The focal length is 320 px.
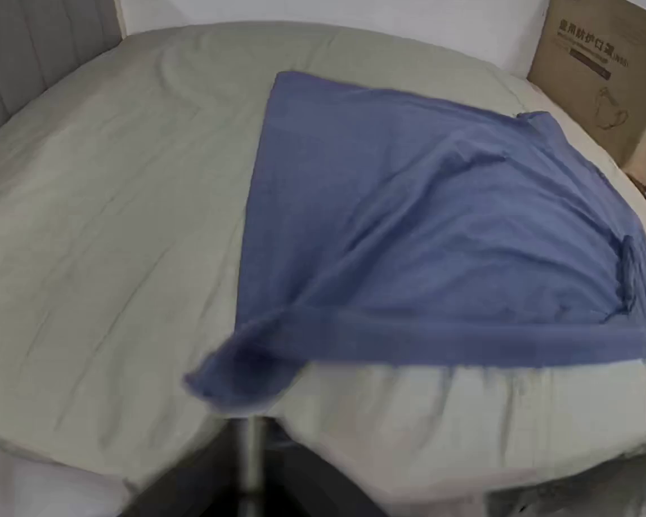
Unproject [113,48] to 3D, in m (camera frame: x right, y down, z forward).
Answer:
(-0.559, -0.643, 0.670)

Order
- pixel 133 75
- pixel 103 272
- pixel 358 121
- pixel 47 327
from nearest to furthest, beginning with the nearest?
pixel 47 327 → pixel 103 272 → pixel 358 121 → pixel 133 75

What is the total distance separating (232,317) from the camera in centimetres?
18.6

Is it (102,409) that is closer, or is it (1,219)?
(102,409)

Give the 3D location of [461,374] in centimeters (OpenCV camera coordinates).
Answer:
(9.4, 7.1, 19.1)

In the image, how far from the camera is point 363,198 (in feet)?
0.910

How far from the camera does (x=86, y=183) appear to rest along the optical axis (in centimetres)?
25.4

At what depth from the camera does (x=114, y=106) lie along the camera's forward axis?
1.227 feet

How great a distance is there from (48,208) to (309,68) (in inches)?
18.60

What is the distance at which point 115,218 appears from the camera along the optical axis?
22.7cm

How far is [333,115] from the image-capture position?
1.264ft

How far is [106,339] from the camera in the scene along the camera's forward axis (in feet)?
0.528

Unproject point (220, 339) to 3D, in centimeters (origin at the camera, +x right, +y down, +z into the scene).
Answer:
(-5.9, 4.7, 17.5)

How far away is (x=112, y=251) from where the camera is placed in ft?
0.672

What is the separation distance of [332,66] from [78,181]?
1.586 feet

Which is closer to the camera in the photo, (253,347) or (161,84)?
(253,347)

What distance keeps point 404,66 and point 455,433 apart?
70.0 cm

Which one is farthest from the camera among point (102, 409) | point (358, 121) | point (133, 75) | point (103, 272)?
point (133, 75)

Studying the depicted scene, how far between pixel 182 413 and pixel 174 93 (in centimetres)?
44.2

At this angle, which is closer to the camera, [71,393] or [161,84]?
[71,393]

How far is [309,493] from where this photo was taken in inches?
2.48

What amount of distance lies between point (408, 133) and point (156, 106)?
13.24 inches

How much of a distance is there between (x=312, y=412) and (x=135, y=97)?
490 millimetres
